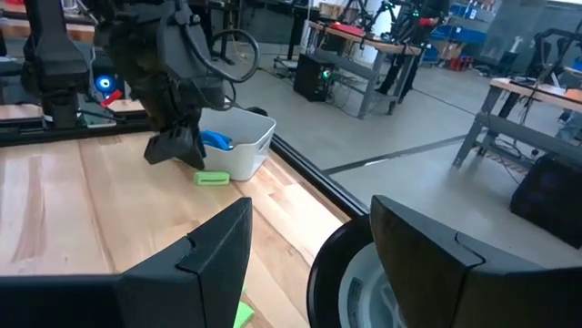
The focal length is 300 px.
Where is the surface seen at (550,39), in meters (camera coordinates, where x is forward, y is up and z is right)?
(2.612, 1.082, 2.333)

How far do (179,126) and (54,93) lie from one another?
31.0 cm

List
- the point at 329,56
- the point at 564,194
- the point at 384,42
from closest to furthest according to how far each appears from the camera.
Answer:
the point at 564,194 < the point at 384,42 < the point at 329,56

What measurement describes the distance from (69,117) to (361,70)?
3.171 meters

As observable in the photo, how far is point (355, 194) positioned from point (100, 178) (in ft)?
5.893

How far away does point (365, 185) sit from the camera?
2.220m

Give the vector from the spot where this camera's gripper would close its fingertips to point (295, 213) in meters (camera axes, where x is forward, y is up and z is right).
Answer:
(0.380, -0.068, -0.001)

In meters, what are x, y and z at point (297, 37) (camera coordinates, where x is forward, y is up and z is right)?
(4.677, 1.953, 0.136)

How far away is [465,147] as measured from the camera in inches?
107.10

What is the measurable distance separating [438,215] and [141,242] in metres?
2.110

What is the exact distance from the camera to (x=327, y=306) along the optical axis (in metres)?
0.221

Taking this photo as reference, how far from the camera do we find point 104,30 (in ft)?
1.113

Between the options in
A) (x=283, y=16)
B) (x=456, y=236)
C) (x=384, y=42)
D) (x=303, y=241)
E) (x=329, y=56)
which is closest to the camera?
(x=456, y=236)

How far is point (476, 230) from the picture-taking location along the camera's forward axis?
6.576 ft

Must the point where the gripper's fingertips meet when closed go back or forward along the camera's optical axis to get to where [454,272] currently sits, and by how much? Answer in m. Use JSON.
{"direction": "back", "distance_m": 0.046}

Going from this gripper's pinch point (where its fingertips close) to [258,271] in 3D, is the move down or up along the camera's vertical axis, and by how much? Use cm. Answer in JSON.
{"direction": "down", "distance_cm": 12.1}

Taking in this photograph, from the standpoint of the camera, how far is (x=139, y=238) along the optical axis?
0.385 meters

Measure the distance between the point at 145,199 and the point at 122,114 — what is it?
274mm

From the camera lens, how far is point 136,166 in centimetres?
51.9

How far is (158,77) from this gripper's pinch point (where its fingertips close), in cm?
31.8

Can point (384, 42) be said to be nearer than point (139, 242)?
No

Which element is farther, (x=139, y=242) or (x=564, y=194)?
(x=564, y=194)

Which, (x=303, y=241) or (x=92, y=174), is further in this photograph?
(x=92, y=174)

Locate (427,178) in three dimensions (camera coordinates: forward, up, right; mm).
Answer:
(2505, -142, 1178)

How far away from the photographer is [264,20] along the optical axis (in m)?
4.992

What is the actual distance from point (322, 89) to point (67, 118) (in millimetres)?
3211

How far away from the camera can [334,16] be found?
356.0 cm
